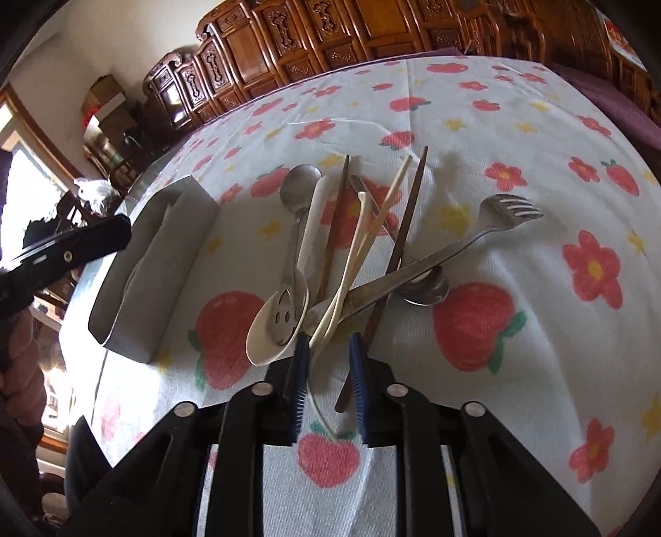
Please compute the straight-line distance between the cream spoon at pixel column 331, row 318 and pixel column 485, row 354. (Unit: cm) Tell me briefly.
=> Around 8.4 centimetres, point to point.
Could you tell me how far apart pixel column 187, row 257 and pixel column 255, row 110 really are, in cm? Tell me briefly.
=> Looks like 45.7 centimetres.
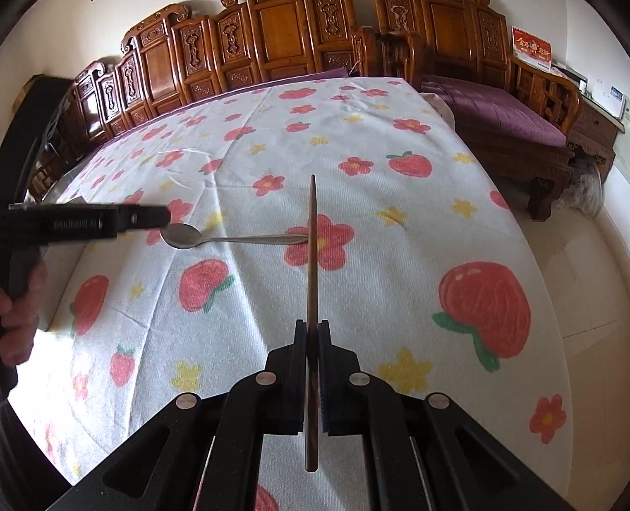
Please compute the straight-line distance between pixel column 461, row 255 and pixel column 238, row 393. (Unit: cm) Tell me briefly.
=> Around 17.9 centimetres, point to point.
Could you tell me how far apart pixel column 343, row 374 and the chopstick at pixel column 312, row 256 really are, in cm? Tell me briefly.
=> Looks like 8.3 centimetres.
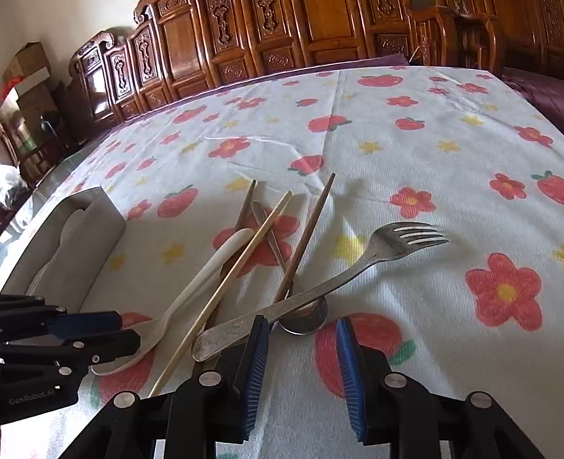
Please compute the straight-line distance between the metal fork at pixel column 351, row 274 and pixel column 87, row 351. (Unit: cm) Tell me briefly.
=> Around 16.0 centimetres, point to point.
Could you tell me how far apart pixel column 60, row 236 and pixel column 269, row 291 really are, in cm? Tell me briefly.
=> Looks like 31.6 centimetres.
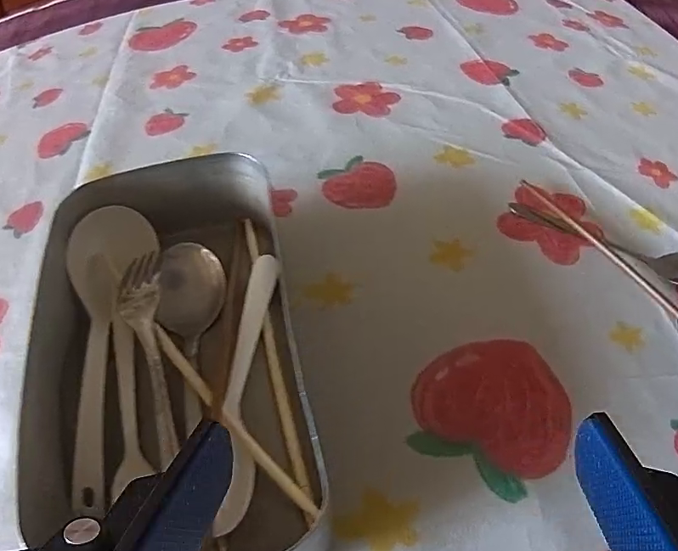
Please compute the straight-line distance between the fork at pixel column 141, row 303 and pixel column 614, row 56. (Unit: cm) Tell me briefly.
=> Around 51.8 centimetres, point to point.
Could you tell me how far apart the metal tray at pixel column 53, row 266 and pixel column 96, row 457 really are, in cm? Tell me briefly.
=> Looks like 10.0 centimetres.
